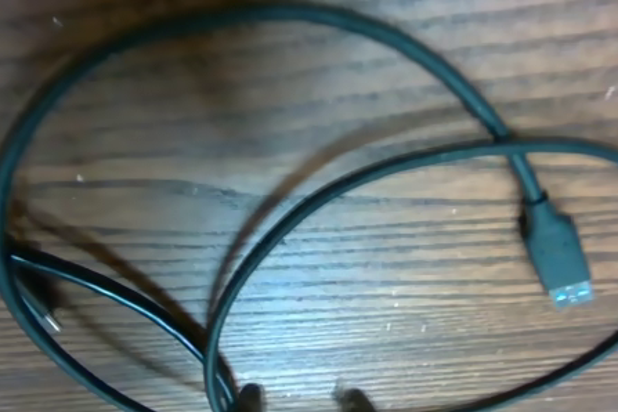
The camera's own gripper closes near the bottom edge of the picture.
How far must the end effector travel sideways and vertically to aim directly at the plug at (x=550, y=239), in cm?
7.1 right, then 1.8 up
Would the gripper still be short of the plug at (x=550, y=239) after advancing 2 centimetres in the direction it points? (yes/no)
yes
